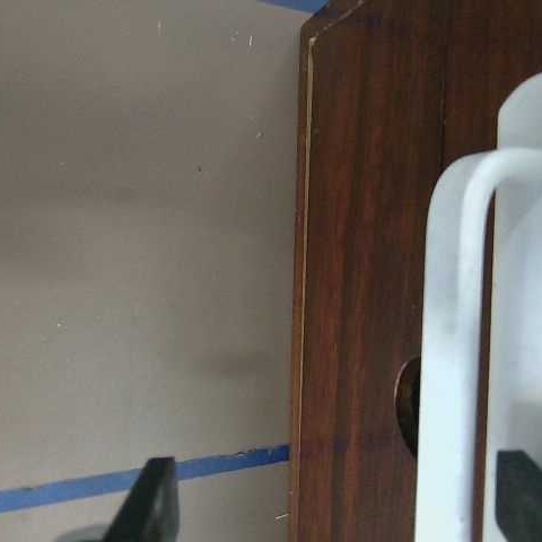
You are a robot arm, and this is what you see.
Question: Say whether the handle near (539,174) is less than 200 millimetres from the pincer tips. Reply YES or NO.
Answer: YES.

